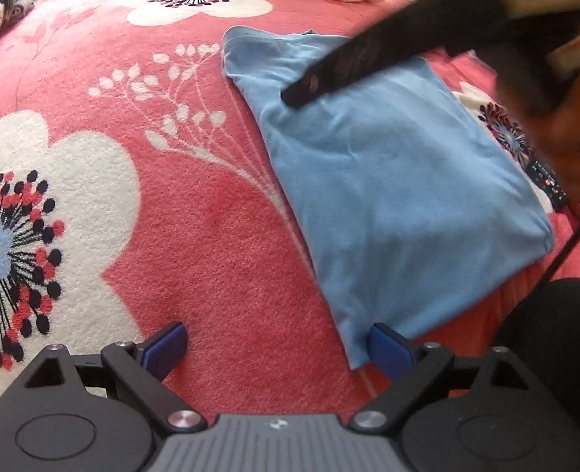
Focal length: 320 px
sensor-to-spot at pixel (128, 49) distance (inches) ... 9.9
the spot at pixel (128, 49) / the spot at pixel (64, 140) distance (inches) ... 5.4
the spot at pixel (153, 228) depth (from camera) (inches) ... 6.7
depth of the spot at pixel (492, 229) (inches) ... 8.0
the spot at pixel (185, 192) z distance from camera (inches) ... 7.3
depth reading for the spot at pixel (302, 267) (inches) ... 7.0
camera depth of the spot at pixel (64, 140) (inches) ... 7.3
